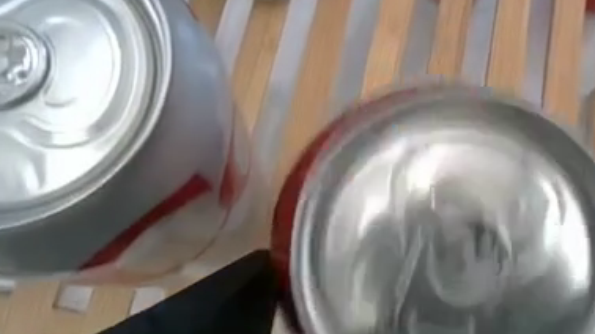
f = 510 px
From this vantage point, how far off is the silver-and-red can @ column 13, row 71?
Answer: approximately 0.084 m
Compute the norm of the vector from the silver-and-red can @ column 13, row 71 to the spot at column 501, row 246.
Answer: approximately 0.080 m
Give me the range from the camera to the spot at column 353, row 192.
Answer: approximately 0.082 m
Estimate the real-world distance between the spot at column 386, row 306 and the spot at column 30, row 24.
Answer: approximately 0.071 m
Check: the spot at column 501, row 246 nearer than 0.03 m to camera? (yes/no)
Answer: no
